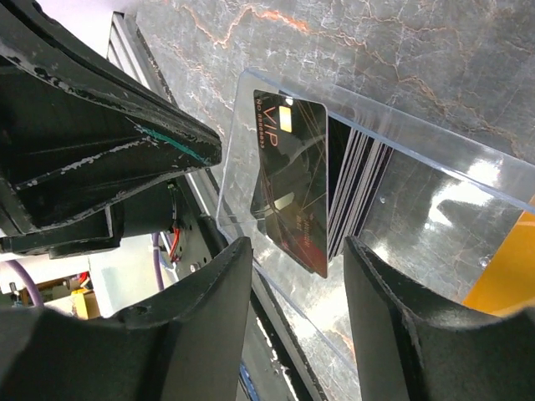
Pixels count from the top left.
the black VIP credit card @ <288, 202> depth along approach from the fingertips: 3 centimeters.
